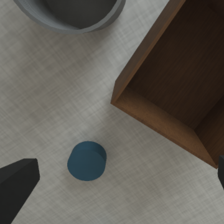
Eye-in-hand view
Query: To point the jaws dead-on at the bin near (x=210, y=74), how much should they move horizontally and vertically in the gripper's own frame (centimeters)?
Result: 8.8 cm to the right, 3.5 cm up
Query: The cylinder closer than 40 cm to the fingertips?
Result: yep
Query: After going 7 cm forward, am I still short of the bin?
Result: yep
